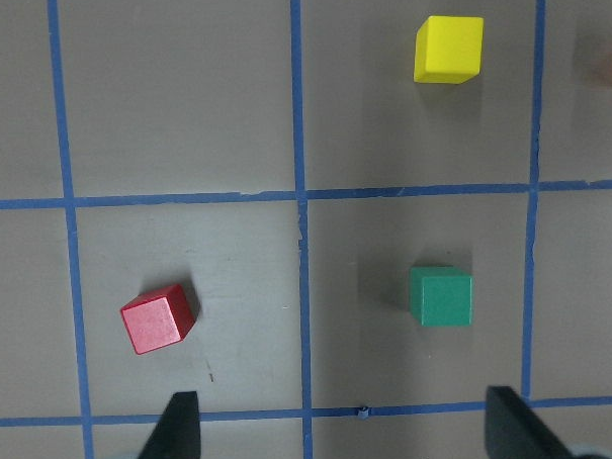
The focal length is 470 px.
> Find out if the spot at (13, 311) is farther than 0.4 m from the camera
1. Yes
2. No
1
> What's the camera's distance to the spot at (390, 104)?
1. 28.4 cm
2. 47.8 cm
2
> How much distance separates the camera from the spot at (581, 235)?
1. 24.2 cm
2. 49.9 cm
2
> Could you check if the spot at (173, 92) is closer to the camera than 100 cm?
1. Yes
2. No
1
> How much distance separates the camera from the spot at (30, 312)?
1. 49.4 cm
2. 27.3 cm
1
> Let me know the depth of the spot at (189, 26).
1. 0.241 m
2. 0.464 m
2
